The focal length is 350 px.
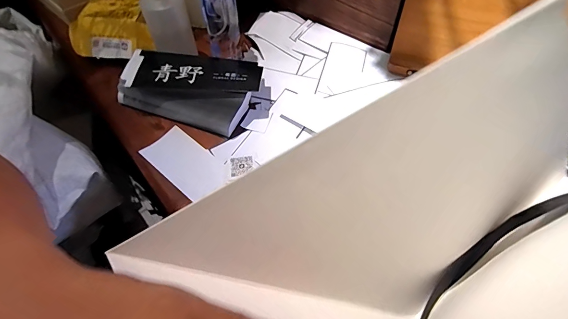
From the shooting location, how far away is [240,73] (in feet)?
1.857

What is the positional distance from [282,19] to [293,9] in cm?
5.4

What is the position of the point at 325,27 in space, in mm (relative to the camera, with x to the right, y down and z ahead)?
(86, -278, 723)

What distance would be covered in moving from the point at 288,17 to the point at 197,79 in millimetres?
265

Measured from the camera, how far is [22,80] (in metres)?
0.491

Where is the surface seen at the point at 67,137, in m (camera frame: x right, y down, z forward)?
(-0.355, -0.037, 0.582)

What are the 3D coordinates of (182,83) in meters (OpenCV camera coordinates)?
(-0.162, -0.122, 0.557)

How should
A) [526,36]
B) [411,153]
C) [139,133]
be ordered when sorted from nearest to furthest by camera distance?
[526,36] < [411,153] < [139,133]

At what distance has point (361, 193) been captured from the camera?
204 mm

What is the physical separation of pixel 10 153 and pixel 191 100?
0.793 ft

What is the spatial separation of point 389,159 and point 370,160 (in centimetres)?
1.2

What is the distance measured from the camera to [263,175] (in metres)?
0.189

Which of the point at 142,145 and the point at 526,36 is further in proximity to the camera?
the point at 142,145

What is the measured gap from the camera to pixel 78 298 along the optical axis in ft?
0.508

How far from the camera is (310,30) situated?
71.0 cm

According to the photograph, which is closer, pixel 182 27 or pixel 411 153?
pixel 411 153

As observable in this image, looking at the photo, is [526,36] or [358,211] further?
[358,211]

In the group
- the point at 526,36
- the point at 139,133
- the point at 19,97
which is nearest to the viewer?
the point at 526,36

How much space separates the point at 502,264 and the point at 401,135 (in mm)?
103

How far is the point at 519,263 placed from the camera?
205mm

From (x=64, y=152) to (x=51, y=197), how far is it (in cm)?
8.4

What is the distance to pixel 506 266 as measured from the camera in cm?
21.0

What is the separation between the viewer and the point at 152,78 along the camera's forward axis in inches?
22.04
